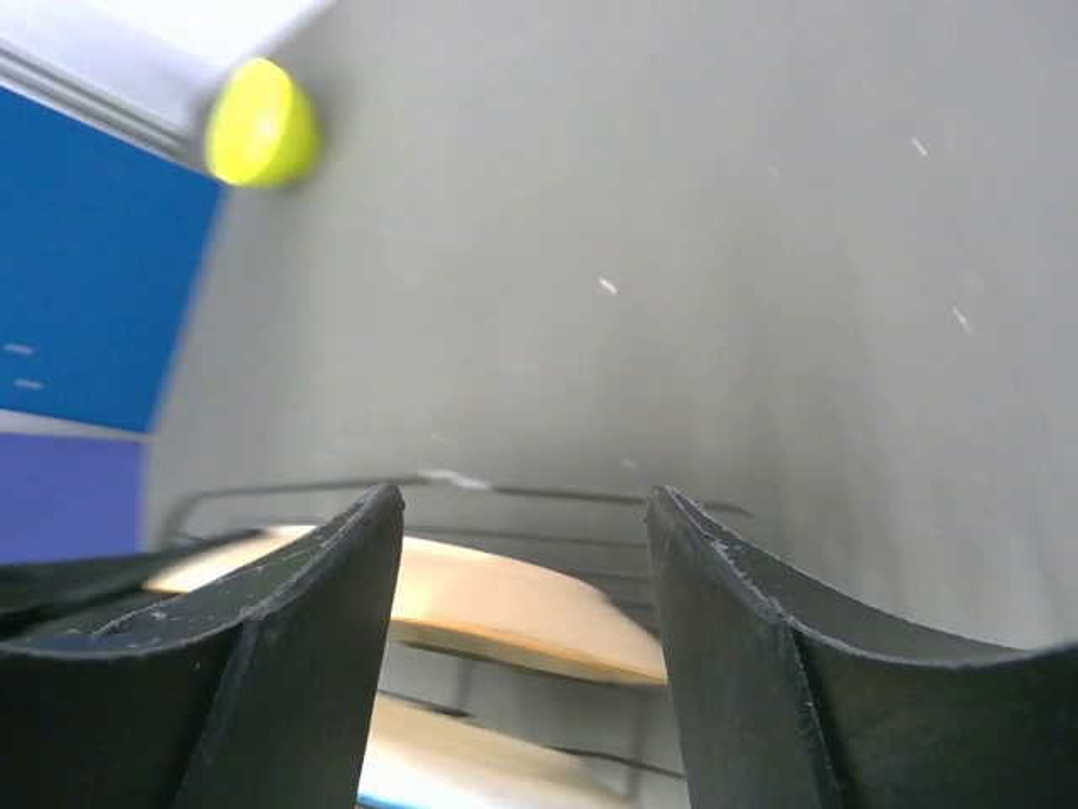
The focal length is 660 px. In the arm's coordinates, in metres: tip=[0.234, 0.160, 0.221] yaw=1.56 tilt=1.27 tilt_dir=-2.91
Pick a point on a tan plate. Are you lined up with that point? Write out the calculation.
Tan plate: at (465, 602)
Spot straight below the gripper: (798, 563)
Gap right in the picture ≈ -0.044 m
Gap up in the picture ≈ -0.021 m
Picture right, in the arm's axes = (cos(yaw), sin(yaw)) = (cos(1.56), sin(1.56)) = (0.011, 1.000)
Picture up, in the arm's axes = (-sin(yaw), cos(yaw)) = (-1.000, 0.011)
Move = gap right × picture right + gap up × picture up = -0.044 × (0.011, 1.000) + (-0.021) × (-1.000, 0.011) = (0.021, -0.044) m
Target = tip + move = (0.234, 0.160) + (0.021, -0.044) = (0.255, 0.116) m
Distance to move = √(0.021² + (-0.044)²) = 0.049 m
Lined up (within 0.02 m)? 0.049 ≥ 0.02, so no
